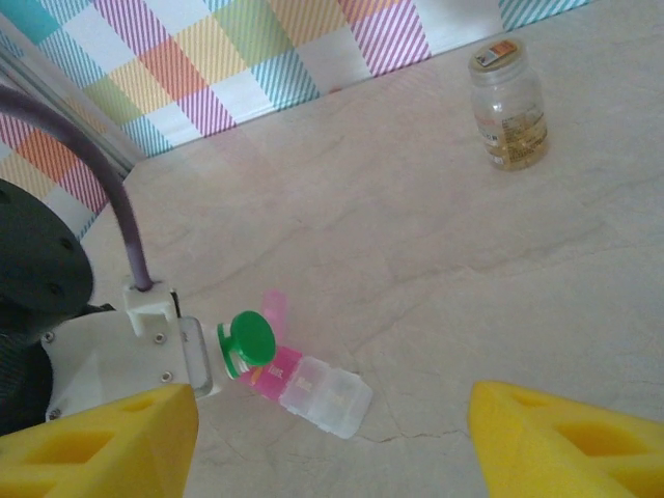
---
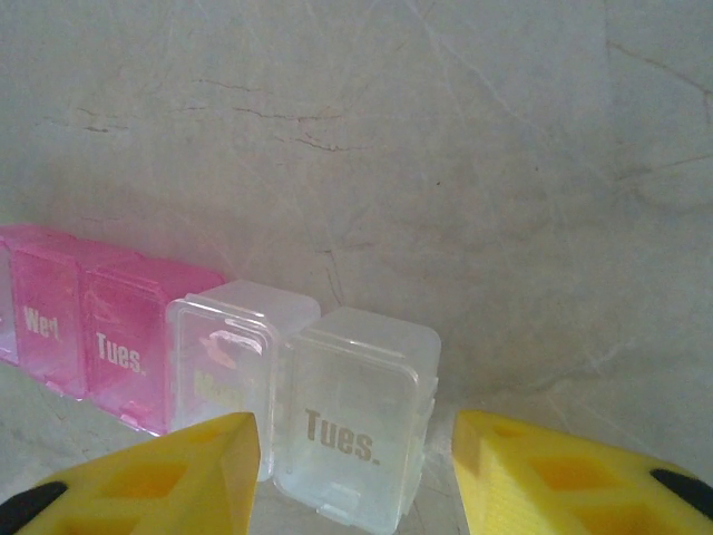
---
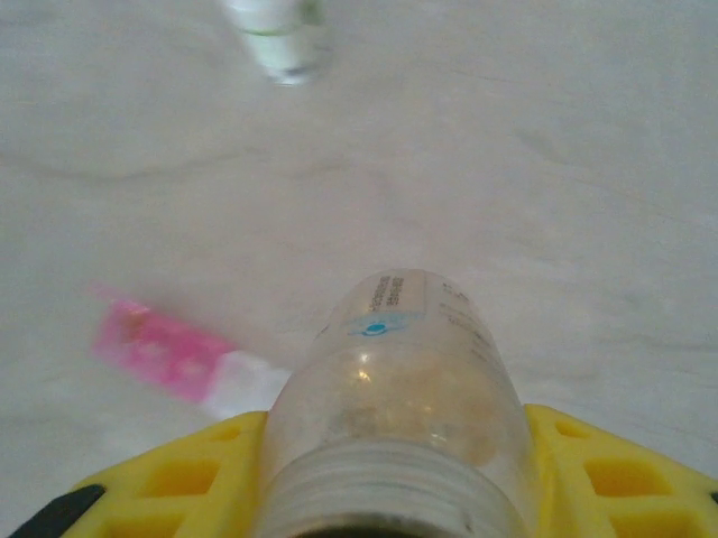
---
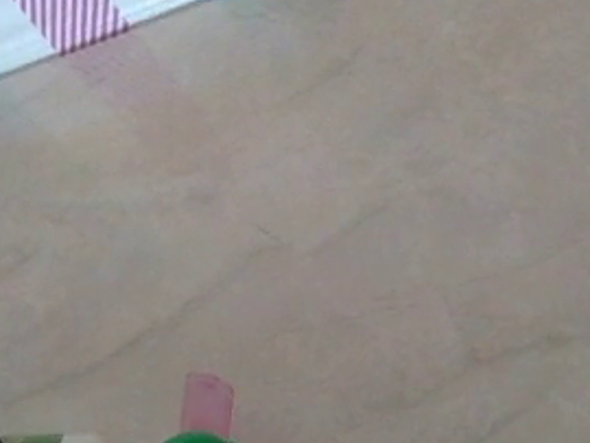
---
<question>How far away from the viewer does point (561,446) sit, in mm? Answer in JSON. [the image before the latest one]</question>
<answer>{"answer_mm": 72}</answer>
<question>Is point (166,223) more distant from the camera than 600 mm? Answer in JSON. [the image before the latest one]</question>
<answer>{"answer": false}</answer>
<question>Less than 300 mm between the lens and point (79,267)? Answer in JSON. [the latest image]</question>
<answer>{"answer": false}</answer>
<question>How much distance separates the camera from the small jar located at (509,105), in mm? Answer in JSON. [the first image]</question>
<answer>{"answer_mm": 304}</answer>
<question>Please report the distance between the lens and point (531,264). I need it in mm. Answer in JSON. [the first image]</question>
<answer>{"answer_mm": 287}</answer>
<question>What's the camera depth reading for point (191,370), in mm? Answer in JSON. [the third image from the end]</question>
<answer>{"answer_mm": 97}</answer>
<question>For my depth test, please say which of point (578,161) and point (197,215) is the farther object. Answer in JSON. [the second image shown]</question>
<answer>{"answer": "point (197,215)"}</answer>
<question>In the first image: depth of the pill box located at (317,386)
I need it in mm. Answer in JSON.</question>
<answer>{"answer_mm": 285}</answer>
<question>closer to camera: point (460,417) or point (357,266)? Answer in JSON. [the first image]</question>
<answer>{"answer": "point (460,417)"}</answer>
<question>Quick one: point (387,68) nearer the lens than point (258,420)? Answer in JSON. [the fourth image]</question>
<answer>{"answer": false}</answer>
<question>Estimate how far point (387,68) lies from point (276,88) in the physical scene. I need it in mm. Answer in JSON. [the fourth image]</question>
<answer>{"answer_mm": 79}</answer>
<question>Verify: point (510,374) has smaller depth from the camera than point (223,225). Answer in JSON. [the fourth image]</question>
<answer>{"answer": true}</answer>
